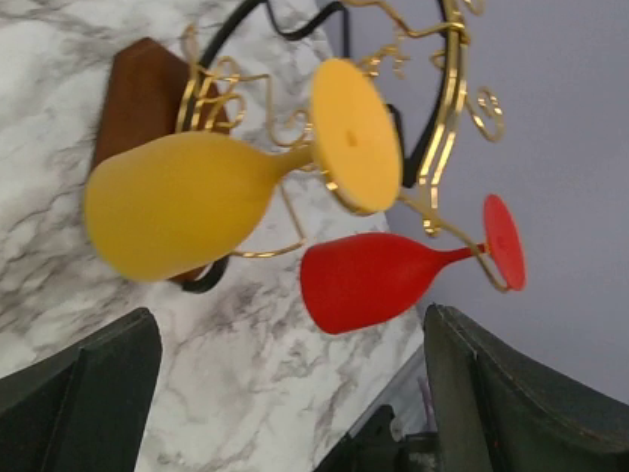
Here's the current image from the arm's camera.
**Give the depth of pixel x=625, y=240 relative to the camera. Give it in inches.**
It's 28.7 in away.

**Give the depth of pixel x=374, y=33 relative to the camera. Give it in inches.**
It's 32.3 in away.

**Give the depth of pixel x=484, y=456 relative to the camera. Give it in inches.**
It's 3.9 in away.

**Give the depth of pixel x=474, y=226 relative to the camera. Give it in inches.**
It's 32.6 in away.

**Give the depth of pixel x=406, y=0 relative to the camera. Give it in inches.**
It's 31.1 in away.

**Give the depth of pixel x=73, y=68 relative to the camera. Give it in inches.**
It's 19.2 in away.

